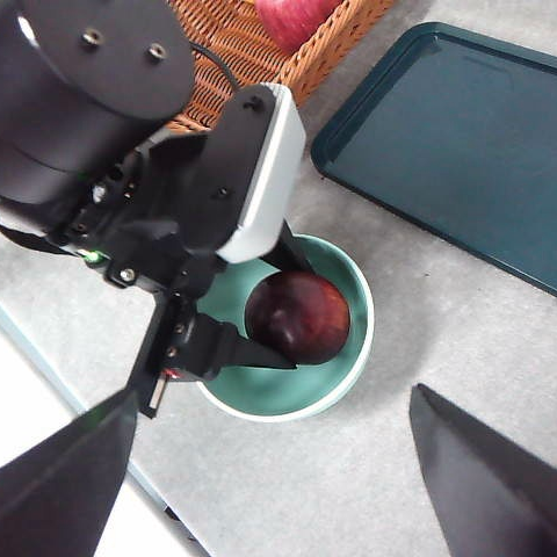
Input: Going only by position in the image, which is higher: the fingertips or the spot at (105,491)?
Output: the fingertips
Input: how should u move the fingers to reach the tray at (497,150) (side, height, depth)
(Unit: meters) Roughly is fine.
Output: 0.16 meters right, 0.02 meters up, 0.28 meters forward
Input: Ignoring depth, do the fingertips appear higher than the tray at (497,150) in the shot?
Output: no
